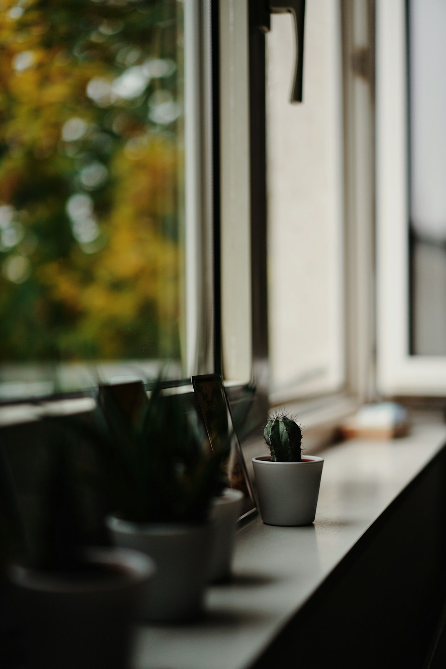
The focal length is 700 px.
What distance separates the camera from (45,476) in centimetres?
57

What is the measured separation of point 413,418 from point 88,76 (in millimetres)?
1863

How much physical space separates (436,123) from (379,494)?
5.80 ft

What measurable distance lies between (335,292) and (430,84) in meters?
0.91

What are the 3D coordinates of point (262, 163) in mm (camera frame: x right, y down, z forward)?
(77, -339, 1391)

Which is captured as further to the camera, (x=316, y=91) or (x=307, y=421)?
(x=316, y=91)

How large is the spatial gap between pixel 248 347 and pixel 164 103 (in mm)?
476

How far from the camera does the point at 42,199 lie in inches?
30.6

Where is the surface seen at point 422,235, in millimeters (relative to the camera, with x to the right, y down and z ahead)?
(720, -357, 2541)

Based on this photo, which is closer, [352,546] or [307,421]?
[352,546]

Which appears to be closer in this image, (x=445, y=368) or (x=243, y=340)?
(x=243, y=340)

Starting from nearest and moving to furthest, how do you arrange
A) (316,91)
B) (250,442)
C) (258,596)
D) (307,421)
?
(258,596) < (250,442) < (307,421) < (316,91)

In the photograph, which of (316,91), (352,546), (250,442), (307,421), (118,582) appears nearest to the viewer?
(118,582)

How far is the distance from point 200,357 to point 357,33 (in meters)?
1.65

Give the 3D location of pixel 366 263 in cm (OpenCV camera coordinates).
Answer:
(49, -24, 242)

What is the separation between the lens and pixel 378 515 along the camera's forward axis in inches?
41.5

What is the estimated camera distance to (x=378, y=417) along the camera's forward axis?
2.04m

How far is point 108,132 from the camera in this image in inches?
36.8

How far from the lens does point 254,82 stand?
4.43 ft

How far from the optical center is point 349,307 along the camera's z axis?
240 cm

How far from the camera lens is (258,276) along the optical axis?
4.51ft

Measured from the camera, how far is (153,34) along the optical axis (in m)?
1.10

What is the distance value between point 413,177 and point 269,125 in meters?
1.15
